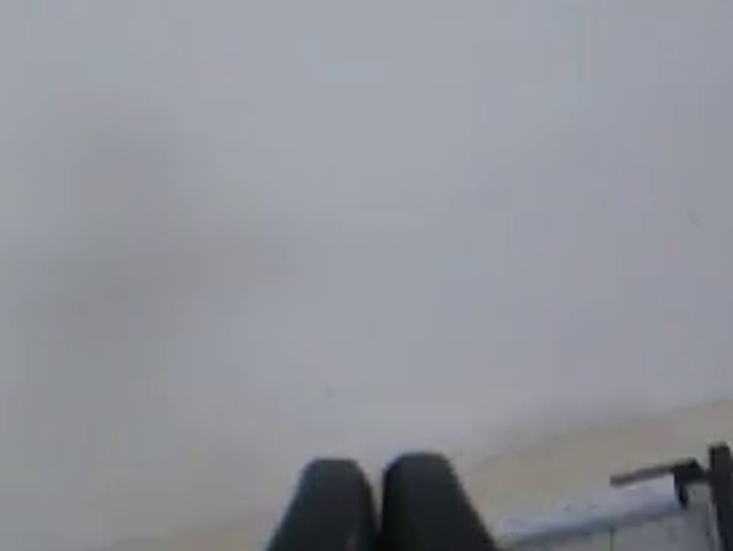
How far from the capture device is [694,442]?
678 mm

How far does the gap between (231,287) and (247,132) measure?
9.1cm

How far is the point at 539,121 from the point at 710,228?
10.4 cm

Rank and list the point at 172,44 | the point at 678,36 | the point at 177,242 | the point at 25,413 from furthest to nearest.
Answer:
the point at 25,413, the point at 177,242, the point at 172,44, the point at 678,36

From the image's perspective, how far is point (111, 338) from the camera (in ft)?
2.482

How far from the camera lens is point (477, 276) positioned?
70.6cm

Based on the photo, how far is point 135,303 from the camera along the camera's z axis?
2.444 feet

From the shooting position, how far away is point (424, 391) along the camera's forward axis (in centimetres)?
73.9

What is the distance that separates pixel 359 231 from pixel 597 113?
14.1cm

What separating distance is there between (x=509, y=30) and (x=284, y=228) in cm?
16.3

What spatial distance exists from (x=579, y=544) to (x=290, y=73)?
0.907 ft

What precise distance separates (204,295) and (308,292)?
6.0 cm

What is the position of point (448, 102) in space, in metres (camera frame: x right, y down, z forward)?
(0.042, -0.088, 0.670)

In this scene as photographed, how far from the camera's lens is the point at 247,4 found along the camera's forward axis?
2.182 ft

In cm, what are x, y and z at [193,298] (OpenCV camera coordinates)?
(-9.6, 1.2, 73.8)

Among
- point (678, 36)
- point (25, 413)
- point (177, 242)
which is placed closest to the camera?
point (678, 36)

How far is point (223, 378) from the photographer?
0.755m

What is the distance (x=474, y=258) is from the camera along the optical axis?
2.302 ft

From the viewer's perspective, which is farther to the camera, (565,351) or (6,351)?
(6,351)

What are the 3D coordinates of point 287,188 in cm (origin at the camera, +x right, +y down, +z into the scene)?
(-4.2, -4.7, 70.3)

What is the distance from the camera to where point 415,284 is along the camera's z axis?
71.4 cm

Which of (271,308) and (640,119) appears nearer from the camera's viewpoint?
(640,119)
